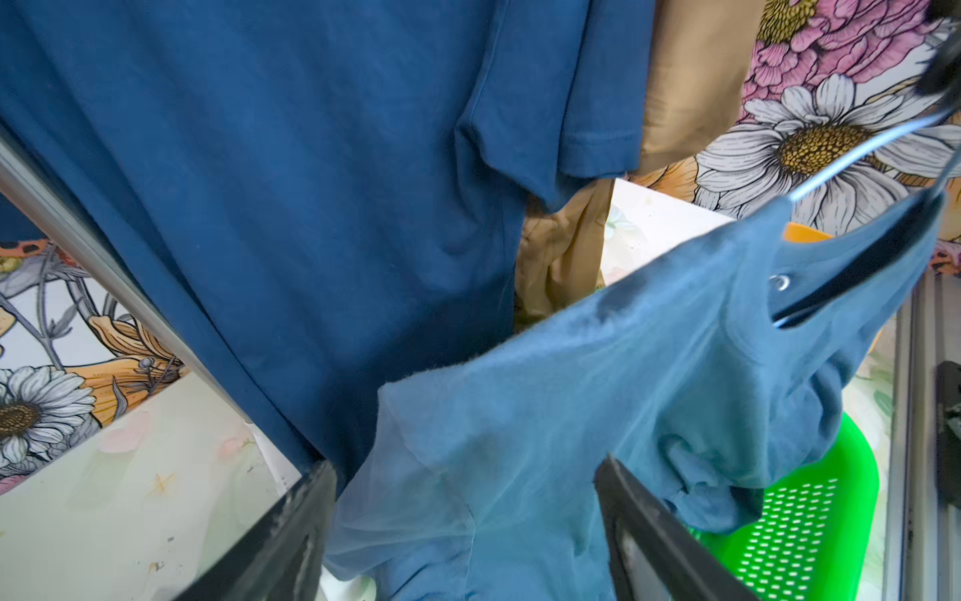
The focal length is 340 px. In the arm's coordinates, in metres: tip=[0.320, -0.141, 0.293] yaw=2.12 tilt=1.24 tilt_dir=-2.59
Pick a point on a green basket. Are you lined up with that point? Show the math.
Green basket: at (796, 556)
Spot straight below the gripper: (475, 574)
Gap right in the image ≈ 0.246 m
Gap up in the image ≈ 0.011 m
Image right, in the arm's axes = (cos(yaw), sin(yaw)) = (cos(2.12), sin(2.12)) = (-0.522, 0.853)
Image up, in the arm's axes = (-sin(yaw), cos(yaw)) = (-0.853, -0.522)
Move = gap right * image right + gap up * image up = 0.246 * (-0.522, 0.853) + 0.011 * (-0.853, -0.522) = (-0.138, 0.204) m
Target = tip + move = (0.320, -0.141) + (-0.138, 0.204) = (0.182, 0.063) m
Distance to move = sqrt((-0.138)^2 + 0.204^2) = 0.246 m
Lined up (within 0.02 m)? 0.246 >= 0.02, so no
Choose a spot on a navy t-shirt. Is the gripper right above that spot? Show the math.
Navy t-shirt: at (302, 157)
Spot straight below the gripper: (475, 574)
Gap right in the image ≈ -0.115 m
Gap up in the image ≈ 0.192 m
Image right, in the arm's axes = (cos(yaw), sin(yaw)) = (cos(2.12), sin(2.12)) = (-0.522, 0.853)
Image up, in the arm's axes = (-sin(yaw), cos(yaw)) = (-0.853, -0.522)
Move = gap right * image right + gap up * image up = -0.115 * (-0.522, 0.853) + 0.192 * (-0.853, -0.522) = (-0.104, -0.198) m
Target = tip + move = (0.320, -0.141) + (-0.104, -0.198) = (0.216, -0.339) m
Distance to move = sqrt((-0.104)^2 + (-0.198)^2) = 0.224 m
Lined up (within 0.02 m)? 0.224 >= 0.02, so no
